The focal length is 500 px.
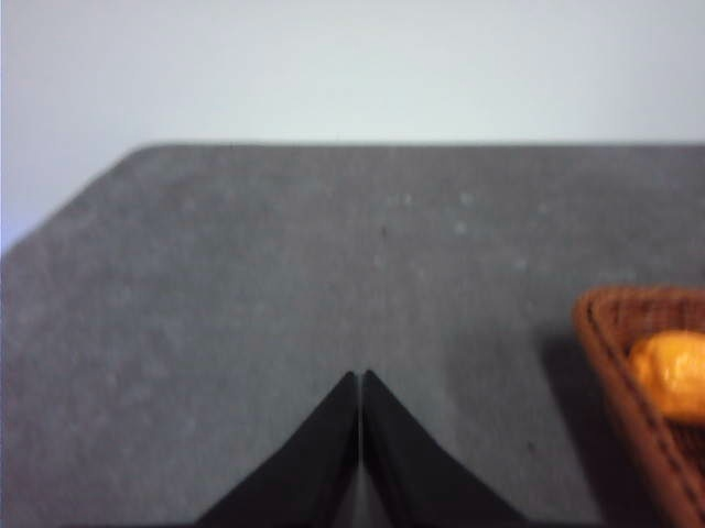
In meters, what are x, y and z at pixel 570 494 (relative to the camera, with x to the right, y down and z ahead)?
(0.103, 0.117, 0.254)

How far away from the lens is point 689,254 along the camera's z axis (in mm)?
461

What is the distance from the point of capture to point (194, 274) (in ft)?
1.41

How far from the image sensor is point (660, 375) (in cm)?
25.4

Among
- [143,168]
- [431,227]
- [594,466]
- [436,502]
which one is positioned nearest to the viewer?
[436,502]

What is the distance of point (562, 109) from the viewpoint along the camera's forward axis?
0.72m

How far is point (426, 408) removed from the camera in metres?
0.30

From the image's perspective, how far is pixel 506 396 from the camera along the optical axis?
1.024 ft

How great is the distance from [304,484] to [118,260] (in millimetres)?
430

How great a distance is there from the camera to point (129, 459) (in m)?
0.27

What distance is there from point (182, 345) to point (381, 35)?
0.51 metres

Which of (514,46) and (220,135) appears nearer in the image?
(514,46)

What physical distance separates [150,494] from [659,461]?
9.16 inches

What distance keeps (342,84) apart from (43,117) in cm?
43.2

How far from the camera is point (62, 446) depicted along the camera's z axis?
0.913 feet

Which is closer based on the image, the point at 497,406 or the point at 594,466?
the point at 594,466

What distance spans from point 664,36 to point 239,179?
59.5cm

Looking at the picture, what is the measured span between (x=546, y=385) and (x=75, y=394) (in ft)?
0.97

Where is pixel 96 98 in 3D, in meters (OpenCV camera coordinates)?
(-0.380, -0.233, 0.708)

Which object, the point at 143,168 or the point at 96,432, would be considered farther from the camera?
the point at 143,168

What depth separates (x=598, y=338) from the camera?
0.845ft

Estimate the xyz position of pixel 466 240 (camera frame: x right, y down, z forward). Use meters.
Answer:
(0.097, -0.022, 0.484)

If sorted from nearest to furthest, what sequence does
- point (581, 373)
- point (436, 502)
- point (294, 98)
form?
point (436, 502)
point (581, 373)
point (294, 98)
